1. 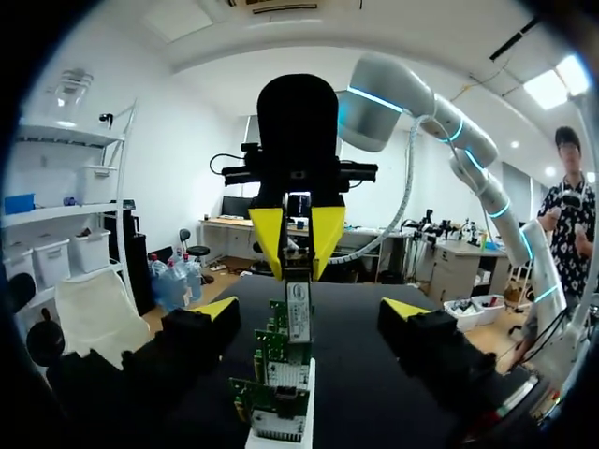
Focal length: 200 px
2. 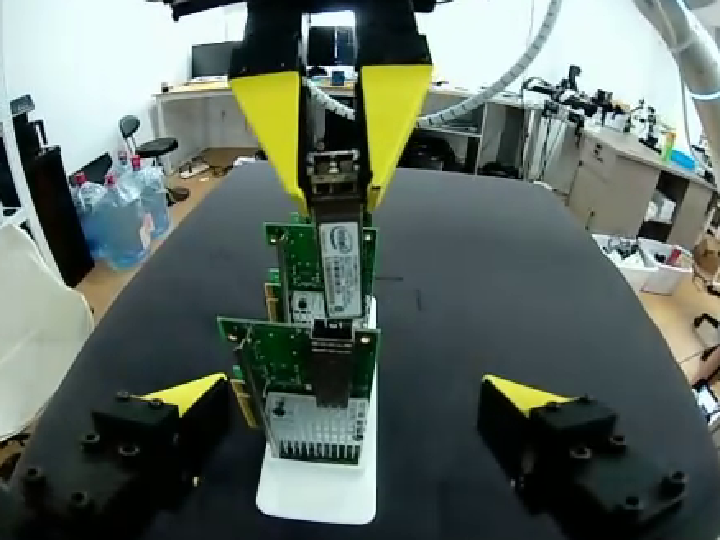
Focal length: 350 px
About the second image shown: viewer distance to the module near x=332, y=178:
0.09 m
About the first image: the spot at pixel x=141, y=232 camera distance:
1.55 m
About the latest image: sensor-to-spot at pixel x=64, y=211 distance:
1.25 m
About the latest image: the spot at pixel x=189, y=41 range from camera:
2.37 m
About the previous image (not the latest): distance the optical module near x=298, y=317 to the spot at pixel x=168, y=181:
2.54 m
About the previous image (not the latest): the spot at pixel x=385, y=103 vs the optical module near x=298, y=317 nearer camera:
the optical module near x=298, y=317
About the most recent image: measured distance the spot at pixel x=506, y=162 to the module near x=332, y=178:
2.98 m
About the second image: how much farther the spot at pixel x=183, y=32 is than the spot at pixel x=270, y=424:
2.06 m
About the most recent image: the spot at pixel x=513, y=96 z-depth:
2.29 m
